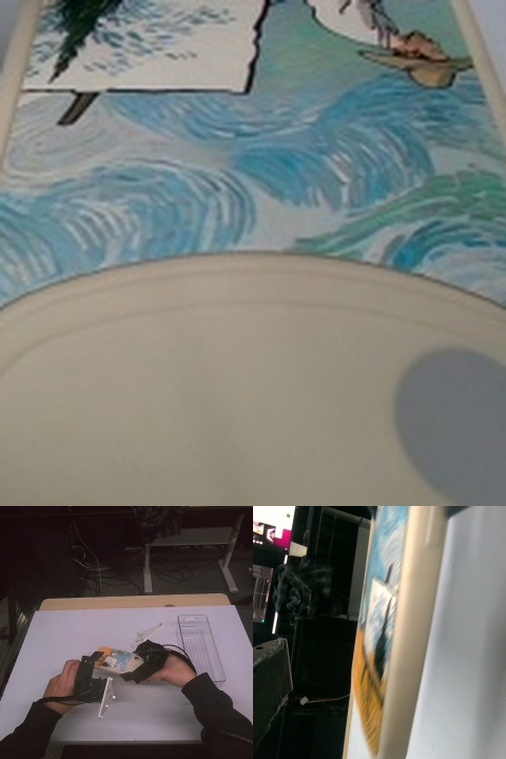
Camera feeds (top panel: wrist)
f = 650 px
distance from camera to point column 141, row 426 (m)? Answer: 0.06 metres.
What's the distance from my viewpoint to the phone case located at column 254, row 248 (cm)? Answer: 7 centimetres.
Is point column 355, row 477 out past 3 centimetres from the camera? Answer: Yes.
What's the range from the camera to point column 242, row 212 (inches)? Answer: 3 inches.
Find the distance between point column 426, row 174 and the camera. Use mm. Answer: 80 millimetres.
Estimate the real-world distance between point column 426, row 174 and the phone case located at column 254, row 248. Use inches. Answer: 1 inch.
